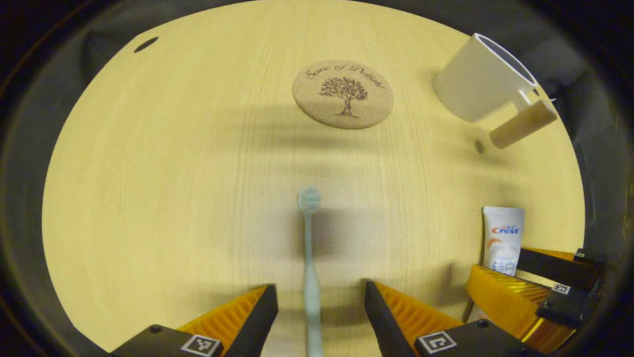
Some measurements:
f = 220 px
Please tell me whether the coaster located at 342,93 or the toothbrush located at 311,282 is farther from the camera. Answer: The coaster
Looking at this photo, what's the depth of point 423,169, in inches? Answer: Approx. 6.7 in
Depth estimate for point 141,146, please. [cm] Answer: Approx. 15.8 cm
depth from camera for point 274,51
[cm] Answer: Approx. 20.0 cm
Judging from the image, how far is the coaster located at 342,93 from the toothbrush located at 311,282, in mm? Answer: Approx. 183 mm
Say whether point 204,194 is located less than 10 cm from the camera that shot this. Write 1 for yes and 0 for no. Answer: 0
